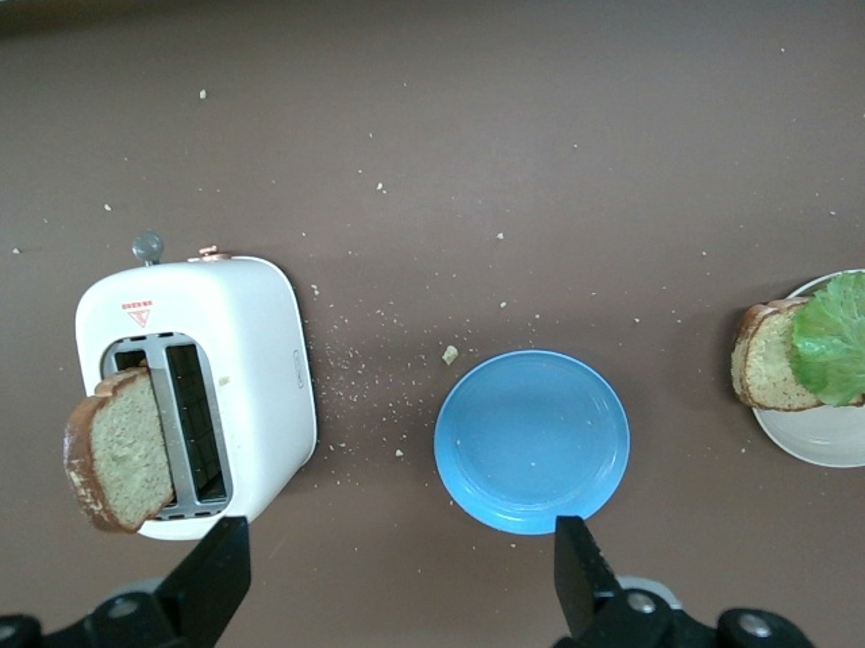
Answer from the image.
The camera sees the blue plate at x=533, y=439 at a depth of 0.55 metres.
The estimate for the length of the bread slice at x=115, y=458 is 0.11 metres.
